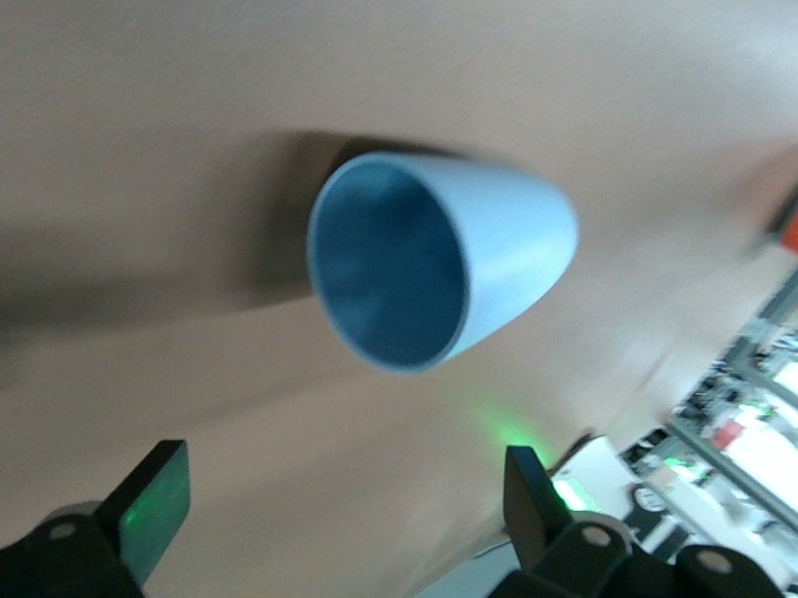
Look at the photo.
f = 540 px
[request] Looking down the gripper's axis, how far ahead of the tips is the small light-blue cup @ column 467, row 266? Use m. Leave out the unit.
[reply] 0.011
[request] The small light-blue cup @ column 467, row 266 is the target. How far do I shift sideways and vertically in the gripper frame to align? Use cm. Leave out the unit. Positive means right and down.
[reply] [+3.7, -6.3]
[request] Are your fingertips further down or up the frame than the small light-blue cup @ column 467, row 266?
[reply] down
